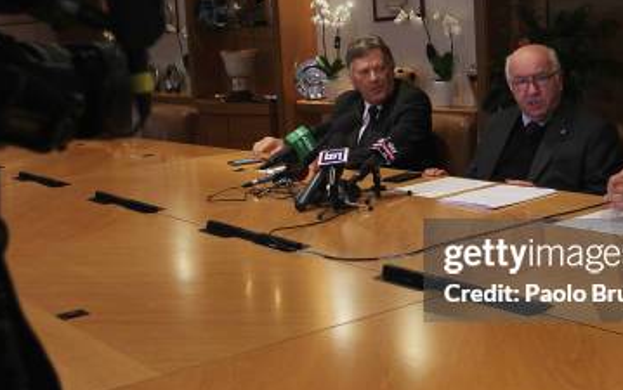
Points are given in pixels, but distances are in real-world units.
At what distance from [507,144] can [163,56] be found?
5.44m

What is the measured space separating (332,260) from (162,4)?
155 centimetres

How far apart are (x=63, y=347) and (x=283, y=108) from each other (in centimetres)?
469

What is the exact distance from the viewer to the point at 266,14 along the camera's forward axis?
6898 mm

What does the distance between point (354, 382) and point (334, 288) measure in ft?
1.77

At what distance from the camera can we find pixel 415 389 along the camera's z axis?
1.46 metres

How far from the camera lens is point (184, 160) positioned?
411 cm

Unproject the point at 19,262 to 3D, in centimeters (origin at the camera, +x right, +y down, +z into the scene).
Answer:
(-74, 17, 250)

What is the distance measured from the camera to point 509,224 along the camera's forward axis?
2469mm

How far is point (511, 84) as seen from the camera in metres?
3.24

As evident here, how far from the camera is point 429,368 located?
1537mm

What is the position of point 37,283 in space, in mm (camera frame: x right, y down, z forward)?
(-629, 203, 2266)

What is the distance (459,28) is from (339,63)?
940 mm

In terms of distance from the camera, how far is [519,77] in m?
3.17

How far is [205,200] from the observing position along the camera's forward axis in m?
3.17

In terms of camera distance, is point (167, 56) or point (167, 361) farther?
point (167, 56)

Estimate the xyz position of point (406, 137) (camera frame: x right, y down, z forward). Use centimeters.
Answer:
(36, -22, 370)

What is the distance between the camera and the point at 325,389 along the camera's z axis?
4.89 feet

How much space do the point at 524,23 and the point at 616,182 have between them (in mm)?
2490

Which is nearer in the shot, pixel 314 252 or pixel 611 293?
pixel 611 293

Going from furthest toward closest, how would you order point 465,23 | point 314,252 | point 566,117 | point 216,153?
point 465,23
point 216,153
point 566,117
point 314,252

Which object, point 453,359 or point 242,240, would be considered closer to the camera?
point 453,359

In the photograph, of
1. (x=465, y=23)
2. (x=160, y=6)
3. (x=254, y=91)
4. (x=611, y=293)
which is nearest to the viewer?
(x=160, y=6)
